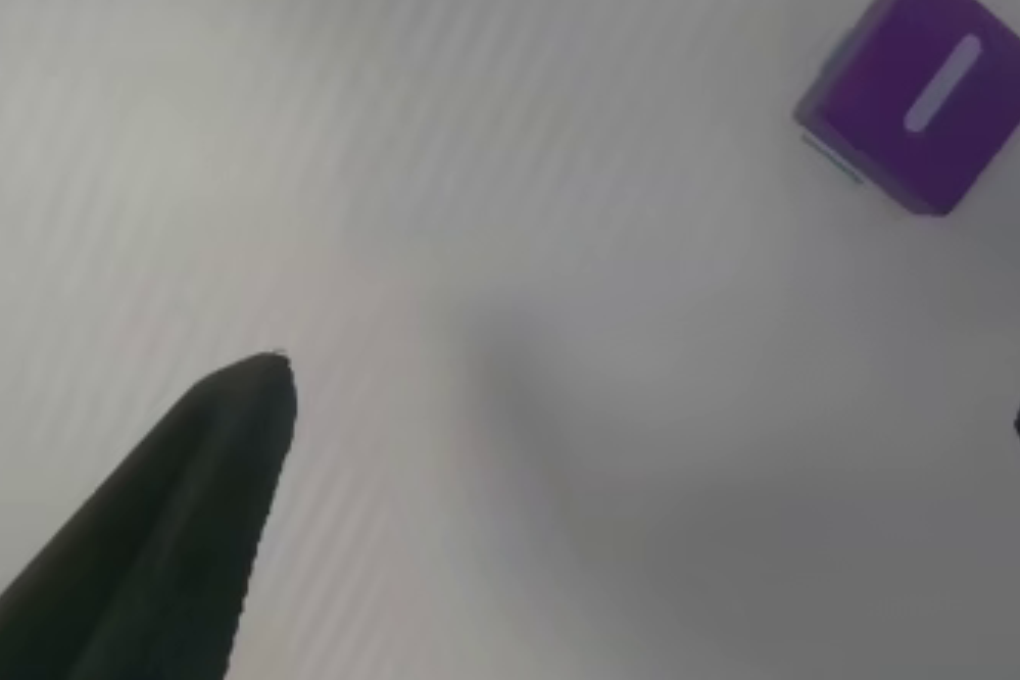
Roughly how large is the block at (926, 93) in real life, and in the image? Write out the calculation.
True span ≈ 3.1 cm
Endpoints: (849, 34), (999, 149)
Span in pixels = √((999 − 849)² + (149 − 34)²) = 189 px
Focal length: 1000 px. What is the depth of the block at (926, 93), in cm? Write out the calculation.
Depth = focal length × true span ÷ span in pixels = 1000 × 3.1 ÷ 189 = 16.4 cm
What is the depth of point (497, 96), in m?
0.167
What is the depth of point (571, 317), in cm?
17.7
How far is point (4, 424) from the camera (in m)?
0.175
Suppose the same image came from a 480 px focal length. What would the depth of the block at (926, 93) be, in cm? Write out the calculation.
Depth = focal length × true span ÷ span in pixels = 480 × 3.1 ÷ 189 = 7.9 cm
